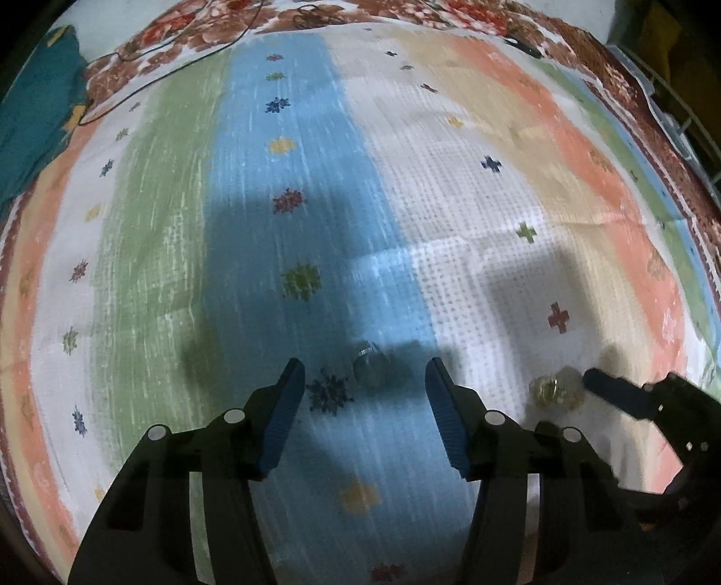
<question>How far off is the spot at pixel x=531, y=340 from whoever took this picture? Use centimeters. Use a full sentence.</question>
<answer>The estimated depth of the spot at pixel x=531, y=340 from the camera is 13.6 cm.</answer>
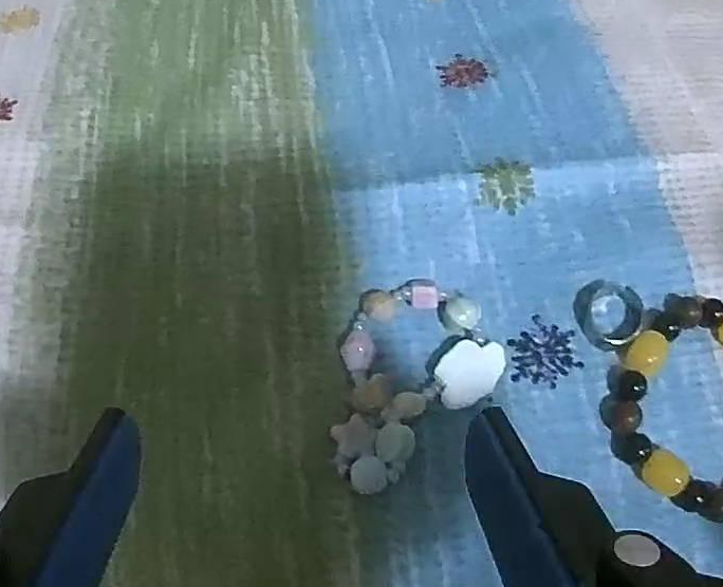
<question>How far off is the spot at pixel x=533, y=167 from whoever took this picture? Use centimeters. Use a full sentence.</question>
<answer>The estimated depth of the spot at pixel x=533, y=167 from the camera is 21.5 cm.</answer>
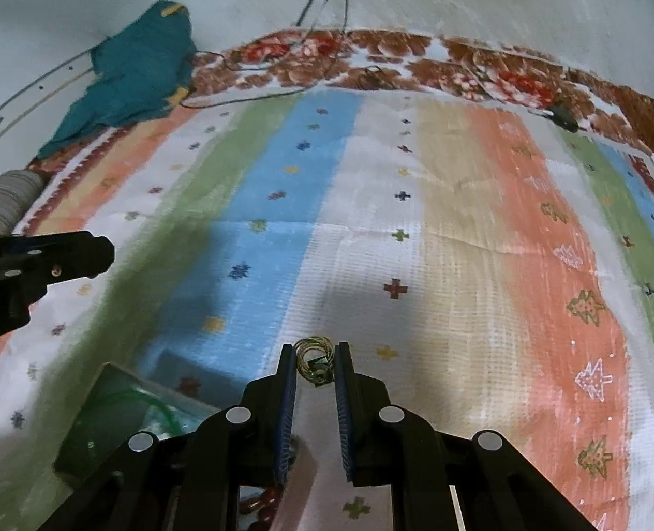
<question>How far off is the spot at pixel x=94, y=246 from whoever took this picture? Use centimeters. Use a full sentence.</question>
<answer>The estimated depth of the spot at pixel x=94, y=246 from the camera is 12.6 cm.</answer>
